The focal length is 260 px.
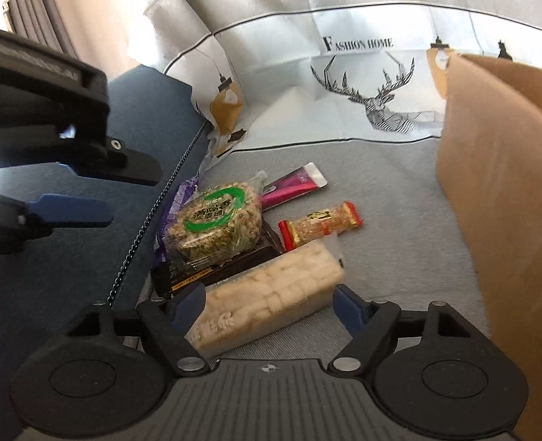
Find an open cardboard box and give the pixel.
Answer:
(501, 200)

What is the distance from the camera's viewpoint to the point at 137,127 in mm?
237

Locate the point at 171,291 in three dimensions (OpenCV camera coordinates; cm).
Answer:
(-7.9, 5.6, 19.4)

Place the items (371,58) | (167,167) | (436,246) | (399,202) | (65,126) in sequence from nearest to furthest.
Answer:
(65,126) → (436,246) → (399,202) → (167,167) → (371,58)

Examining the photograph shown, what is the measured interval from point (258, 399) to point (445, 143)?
9.95 inches

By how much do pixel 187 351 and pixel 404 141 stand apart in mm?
319

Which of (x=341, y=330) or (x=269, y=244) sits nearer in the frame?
(x=341, y=330)

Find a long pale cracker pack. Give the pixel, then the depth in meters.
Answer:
(272, 289), 0.160 meters

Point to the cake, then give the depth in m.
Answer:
[215,218], 0.198 m

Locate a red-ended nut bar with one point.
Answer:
[319, 221]

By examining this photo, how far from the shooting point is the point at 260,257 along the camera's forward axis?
197mm

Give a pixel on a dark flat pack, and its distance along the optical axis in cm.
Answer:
(215, 271), 19.4 cm

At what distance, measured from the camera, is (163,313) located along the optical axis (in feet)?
0.29

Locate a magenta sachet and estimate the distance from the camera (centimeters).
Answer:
(292, 183), 25.7 centimeters

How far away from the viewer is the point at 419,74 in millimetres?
356

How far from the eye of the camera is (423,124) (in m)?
0.30

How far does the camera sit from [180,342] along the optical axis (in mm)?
65

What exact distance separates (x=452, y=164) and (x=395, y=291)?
129 mm

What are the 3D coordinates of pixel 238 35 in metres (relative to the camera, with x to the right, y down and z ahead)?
(-0.052, -0.304, 0.356)

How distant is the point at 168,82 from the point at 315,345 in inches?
13.65

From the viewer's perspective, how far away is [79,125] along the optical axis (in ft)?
0.23

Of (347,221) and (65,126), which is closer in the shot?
(65,126)

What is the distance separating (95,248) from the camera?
0.17 meters
